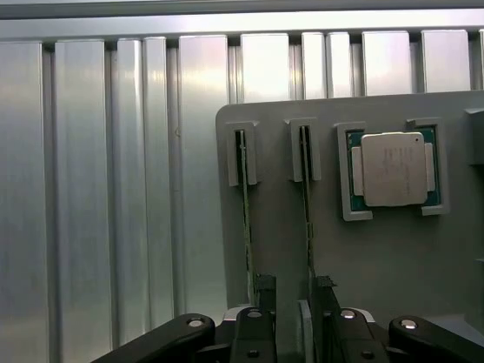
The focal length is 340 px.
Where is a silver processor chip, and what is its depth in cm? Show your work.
Location: (393, 156)
Endpoints: (392, 132), (396, 205)
Size in pixels = √((396 - 392)² + (205 - 132)²) = 73 px
True size ≈ 4.3 cm
Distance = focal length × true size / size in pixels = 340 × 4.3 / 73 = 20.0 cm
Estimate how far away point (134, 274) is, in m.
0.218
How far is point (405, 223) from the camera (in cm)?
21.3
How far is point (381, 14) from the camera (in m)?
0.226
